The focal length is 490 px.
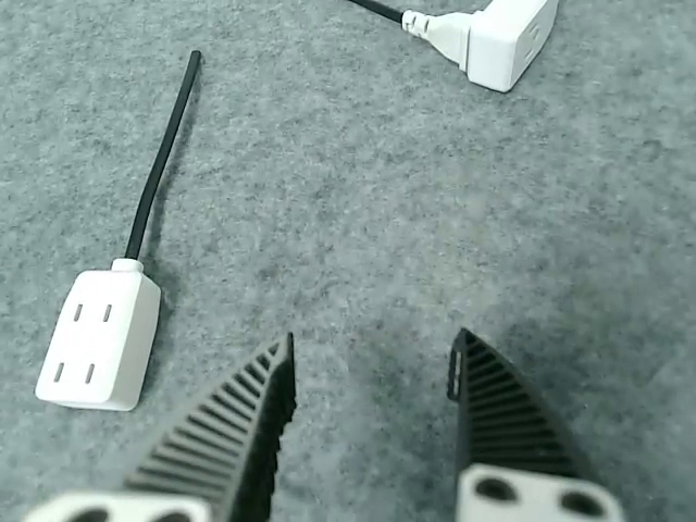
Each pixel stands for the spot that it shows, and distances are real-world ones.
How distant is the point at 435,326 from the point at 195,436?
92mm

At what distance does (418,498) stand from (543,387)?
0.162ft

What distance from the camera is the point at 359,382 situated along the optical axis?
0.517 feet

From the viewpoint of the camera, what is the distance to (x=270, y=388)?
102 millimetres

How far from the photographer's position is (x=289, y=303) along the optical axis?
0.562 ft

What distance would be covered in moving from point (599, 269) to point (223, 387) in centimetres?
12.4

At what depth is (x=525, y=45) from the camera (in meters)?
0.182

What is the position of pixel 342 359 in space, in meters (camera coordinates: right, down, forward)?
(0.002, 0.033, 0.161)

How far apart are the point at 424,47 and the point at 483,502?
0.187 metres

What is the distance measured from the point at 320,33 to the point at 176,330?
0.143 meters

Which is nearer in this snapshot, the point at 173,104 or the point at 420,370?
the point at 420,370

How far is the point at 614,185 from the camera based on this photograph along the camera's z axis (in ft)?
0.557

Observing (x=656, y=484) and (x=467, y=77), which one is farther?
(x=467, y=77)

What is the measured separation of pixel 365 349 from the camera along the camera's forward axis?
161 millimetres

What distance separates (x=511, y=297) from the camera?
0.526 ft

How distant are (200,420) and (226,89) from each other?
16.2 centimetres

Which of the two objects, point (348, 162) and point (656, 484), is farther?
point (348, 162)

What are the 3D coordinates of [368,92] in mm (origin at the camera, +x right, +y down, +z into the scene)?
(13, -69, 204)

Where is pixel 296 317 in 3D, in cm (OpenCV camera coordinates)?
(-1.4, 2.0, 16.9)

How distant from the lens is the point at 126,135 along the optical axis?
0.702 feet

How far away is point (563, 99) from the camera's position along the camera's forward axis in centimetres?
18.7
